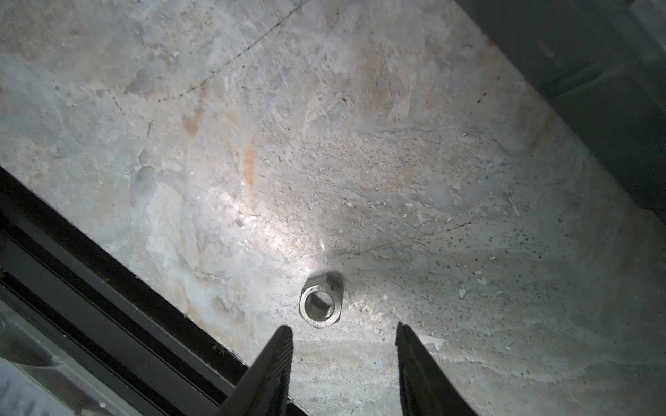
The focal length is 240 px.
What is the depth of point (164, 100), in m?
0.138
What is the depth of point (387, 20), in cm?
12.5
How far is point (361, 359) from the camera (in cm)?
14.4
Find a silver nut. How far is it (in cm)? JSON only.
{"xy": [320, 306], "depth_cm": 13.4}
